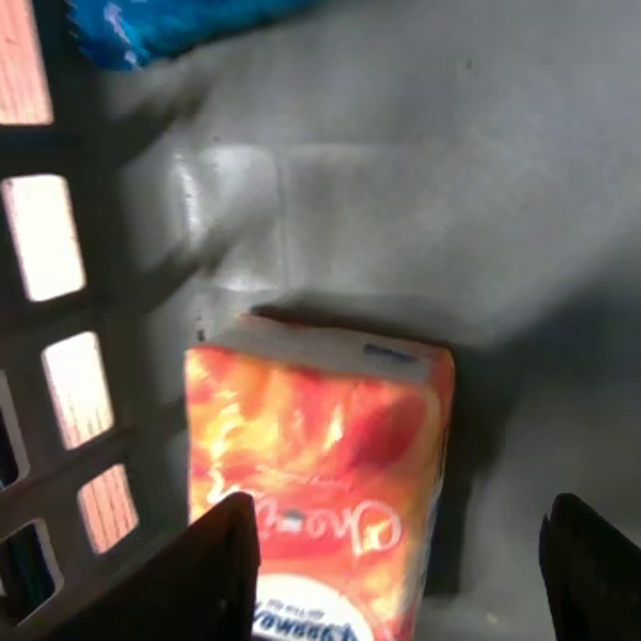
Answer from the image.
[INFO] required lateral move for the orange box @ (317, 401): Left
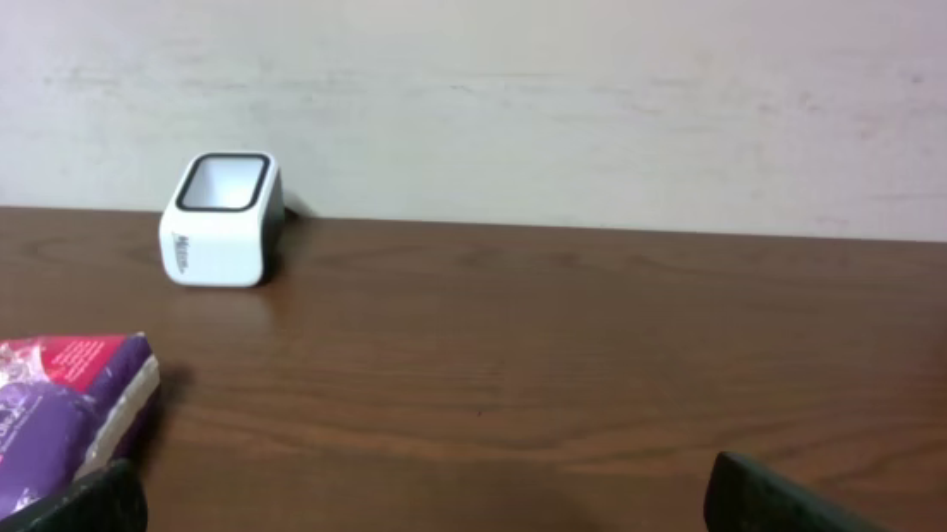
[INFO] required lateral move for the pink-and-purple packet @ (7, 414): Left
